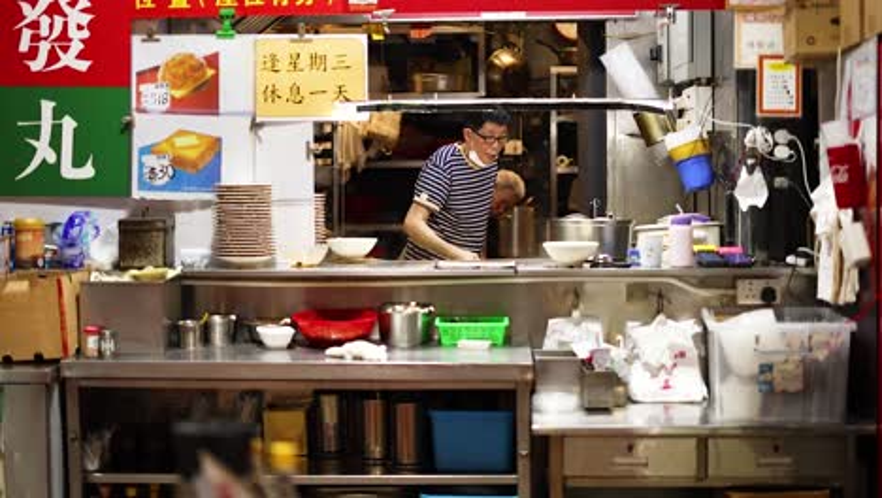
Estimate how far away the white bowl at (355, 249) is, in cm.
521.5
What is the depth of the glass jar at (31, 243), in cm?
486.7
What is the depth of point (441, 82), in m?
7.652
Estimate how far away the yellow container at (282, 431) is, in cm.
474.2
